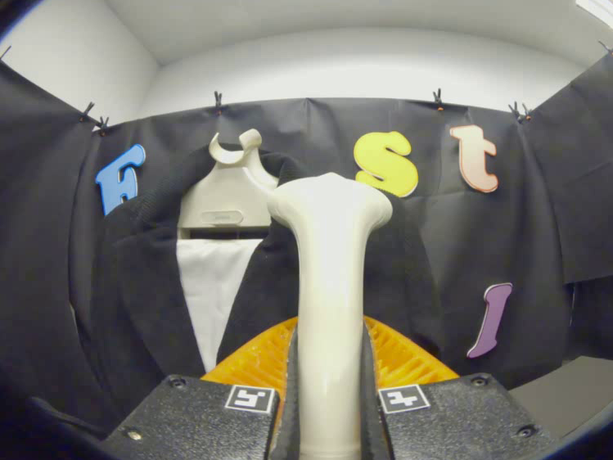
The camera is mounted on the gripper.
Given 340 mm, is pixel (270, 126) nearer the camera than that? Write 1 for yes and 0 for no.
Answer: 0
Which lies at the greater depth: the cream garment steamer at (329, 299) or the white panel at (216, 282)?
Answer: white panel
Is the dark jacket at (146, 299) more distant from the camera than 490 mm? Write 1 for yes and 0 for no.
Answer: 0
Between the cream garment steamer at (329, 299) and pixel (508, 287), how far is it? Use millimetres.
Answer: 859
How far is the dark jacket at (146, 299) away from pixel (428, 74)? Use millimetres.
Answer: 1254
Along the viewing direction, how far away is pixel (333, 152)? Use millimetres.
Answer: 781
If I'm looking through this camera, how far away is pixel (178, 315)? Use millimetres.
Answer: 216
